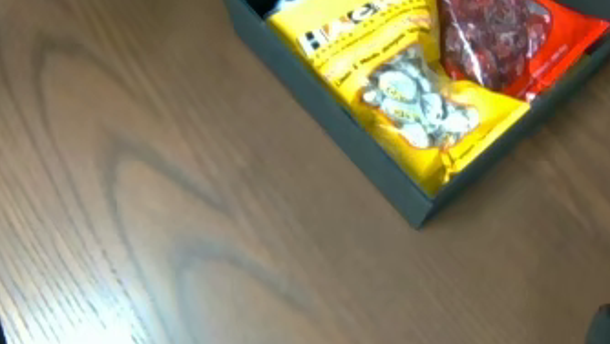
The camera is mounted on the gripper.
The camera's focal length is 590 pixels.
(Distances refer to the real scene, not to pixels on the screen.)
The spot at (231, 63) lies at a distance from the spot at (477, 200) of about 20.8 centimeters.
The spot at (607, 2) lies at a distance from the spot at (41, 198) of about 41.1 centimeters.
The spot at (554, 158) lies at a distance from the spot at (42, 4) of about 41.8 centimeters.
